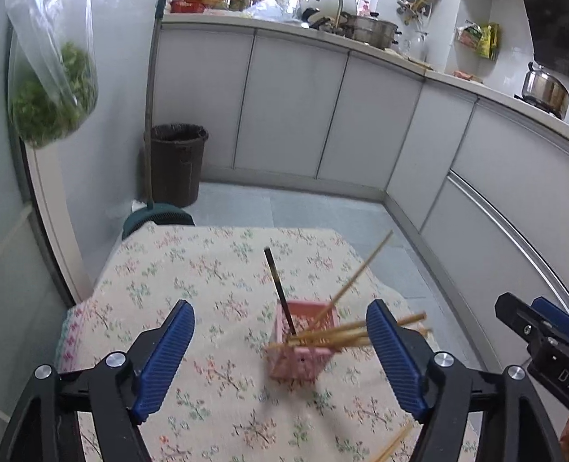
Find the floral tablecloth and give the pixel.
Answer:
[215,416]

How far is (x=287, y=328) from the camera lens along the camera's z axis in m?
0.347

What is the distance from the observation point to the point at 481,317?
731mm

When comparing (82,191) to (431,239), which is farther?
(431,239)

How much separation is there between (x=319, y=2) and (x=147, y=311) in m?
1.512

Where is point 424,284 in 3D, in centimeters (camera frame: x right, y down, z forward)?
(56.5, 21.3, 100.4)

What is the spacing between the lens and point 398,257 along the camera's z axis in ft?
3.664

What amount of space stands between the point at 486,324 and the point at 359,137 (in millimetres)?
982

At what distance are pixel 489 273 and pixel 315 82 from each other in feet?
3.307

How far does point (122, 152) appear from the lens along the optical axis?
822 millimetres

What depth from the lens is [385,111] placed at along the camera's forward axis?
1169mm

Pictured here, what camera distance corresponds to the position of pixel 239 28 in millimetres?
884

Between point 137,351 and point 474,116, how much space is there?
1.147m

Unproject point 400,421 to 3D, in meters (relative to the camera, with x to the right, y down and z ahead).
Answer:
(0.171, 0.281, 0.310)

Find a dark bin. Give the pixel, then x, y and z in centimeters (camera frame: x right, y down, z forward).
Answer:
(177, 163), at (-39.4, -25.2, 94.8)

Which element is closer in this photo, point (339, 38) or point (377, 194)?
point (339, 38)

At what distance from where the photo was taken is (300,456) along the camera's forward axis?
26.1 cm

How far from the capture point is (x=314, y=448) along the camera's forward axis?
272mm

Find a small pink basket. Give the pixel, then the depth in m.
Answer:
[299,353], 0.295 m

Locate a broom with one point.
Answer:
(150, 111)
